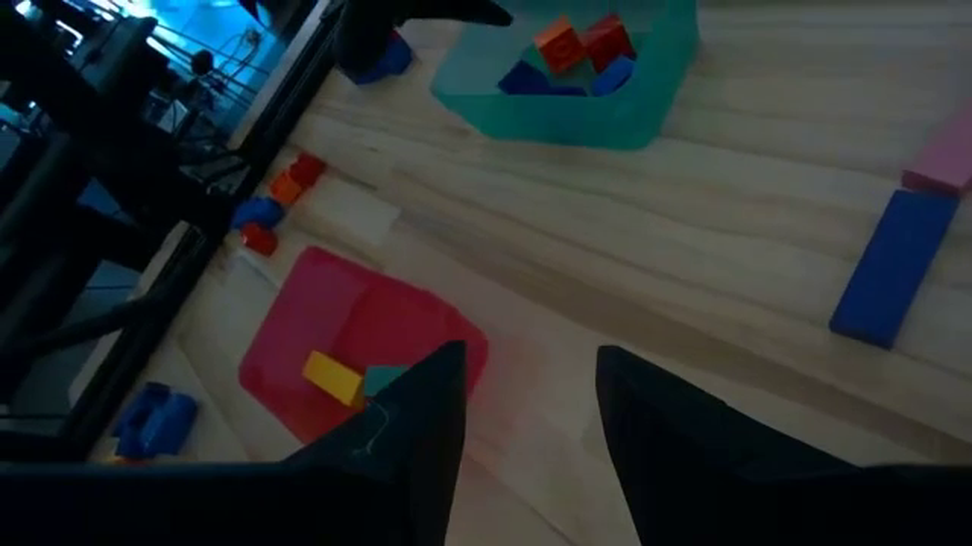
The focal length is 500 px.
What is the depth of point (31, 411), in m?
0.785
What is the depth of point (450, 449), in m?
0.084
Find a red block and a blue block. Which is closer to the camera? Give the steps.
Red block: pixel (605, 38), depth ≈ 37.0 cm
Blue block: pixel (913, 226), depth ≈ 23.5 cm
Depths: 23.5 < 37.0
Answer: blue block
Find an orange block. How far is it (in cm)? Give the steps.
Position in the image: (558, 40)
Endpoints: (542, 57), (577, 35)
Apparent size = √((577 - 542)² + (57 - 35)²) = 41 px
Physical size ≈ 3.2 cm
Distance = focal length × physical size / apparent size = 500 × 3.2 / 41 = 39.0 cm
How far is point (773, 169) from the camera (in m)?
0.295
